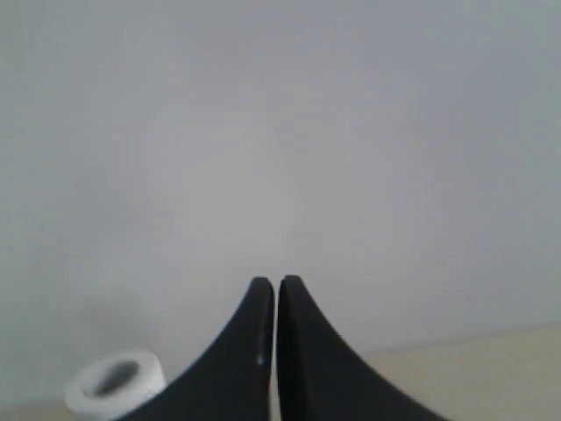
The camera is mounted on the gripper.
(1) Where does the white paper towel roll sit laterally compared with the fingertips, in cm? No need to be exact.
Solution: 15 centimetres left
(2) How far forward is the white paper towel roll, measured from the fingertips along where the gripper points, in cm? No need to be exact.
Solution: 24 centimetres
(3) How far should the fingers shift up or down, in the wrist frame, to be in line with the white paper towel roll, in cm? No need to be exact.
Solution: 25 centimetres down
